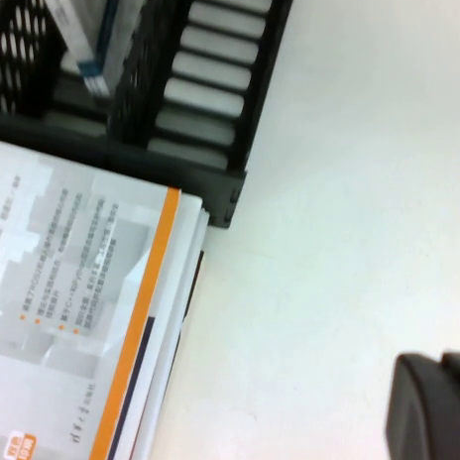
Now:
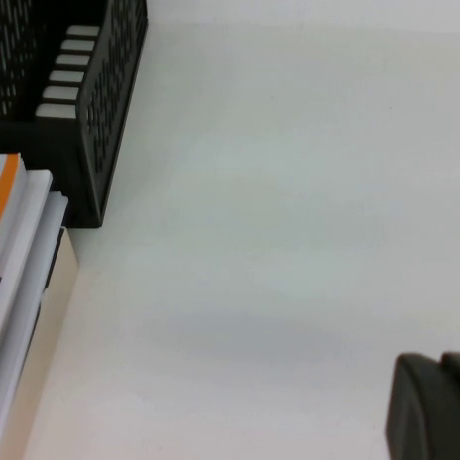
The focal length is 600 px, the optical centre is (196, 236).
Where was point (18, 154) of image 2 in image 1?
[179, 190]
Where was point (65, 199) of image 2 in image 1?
[207, 216]
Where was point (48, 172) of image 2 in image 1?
[200, 201]
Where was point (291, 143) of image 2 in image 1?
[431, 156]
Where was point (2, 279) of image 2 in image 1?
[155, 319]
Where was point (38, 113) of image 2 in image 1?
[173, 66]
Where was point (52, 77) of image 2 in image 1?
[190, 19]
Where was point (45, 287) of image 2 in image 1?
[185, 315]
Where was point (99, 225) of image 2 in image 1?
[229, 225]
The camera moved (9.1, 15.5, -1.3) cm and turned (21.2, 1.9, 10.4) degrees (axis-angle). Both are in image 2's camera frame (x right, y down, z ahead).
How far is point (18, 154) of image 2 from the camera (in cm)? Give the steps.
Same point in image 1: (179, 190)
Lens distortion: small
Corrected for the turn = (179, 190) rotated by (-21.2, -1.9, -10.4) degrees = (170, 422)
Shift in y = 422 − 154 = 268 px
Pixels from centre = 422 − 236 = 186 px
Depth = (focal length × move down − pixels from centre × move ahead) ÷ shift = (600 × 15.5 − 186 × (-1.3)) ÷ 268 = (9300 − (-241.8)) ÷ 268 = 9541.8 ÷ 268 = 35.6 cm
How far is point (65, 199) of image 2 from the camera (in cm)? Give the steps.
Same point in image 1: (207, 216)
Lens distortion: small
Corrected for the turn = (207, 216) rotated by (-21.2, -1.9, -10.4) degrees = (204, 445)
Shift in y = 445 − 199 = 246 px
Pixels from centre = 445 − 236 = 209 px
Depth = (focal length × move down − pixels from centre × move ahead) ÷ shift = (600 × 15.5 − 209 × (-1.3)) ÷ 246 = (9300 − (-271.7)) ÷ 246 = 9571.7 ÷ 246 = 38.9 cm
